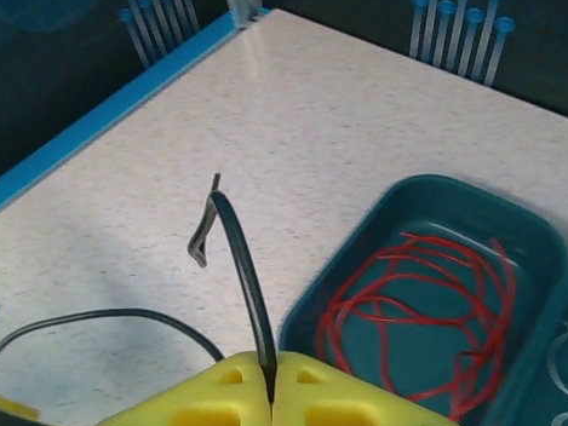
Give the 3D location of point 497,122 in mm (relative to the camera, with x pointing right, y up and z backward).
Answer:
(254, 108, -571)

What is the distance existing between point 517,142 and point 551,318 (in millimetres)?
257

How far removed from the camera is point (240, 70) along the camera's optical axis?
2.278ft

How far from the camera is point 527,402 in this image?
0.385 meters

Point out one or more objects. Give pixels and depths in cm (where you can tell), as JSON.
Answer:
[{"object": "adjacent teal tray", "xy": [400, 190], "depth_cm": 45.4}, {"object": "red cable", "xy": [422, 295]}, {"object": "black cable", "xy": [242, 277]}, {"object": "table", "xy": [300, 114], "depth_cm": 62.3}]

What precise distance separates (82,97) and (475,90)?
546 mm

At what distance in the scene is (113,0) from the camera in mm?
642

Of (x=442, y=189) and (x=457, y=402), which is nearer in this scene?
(x=457, y=402)

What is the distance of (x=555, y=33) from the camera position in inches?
20.23

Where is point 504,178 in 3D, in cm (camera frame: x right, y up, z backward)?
(24.0, 3.8, -52.3)

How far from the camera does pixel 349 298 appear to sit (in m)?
0.451

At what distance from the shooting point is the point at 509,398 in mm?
333

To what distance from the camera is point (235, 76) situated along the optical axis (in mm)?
688

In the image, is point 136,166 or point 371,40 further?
point 371,40

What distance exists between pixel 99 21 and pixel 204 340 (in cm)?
47.1

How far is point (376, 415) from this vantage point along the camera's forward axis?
7.0cm

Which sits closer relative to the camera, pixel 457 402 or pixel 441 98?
pixel 457 402

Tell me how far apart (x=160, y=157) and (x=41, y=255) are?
0.185 m
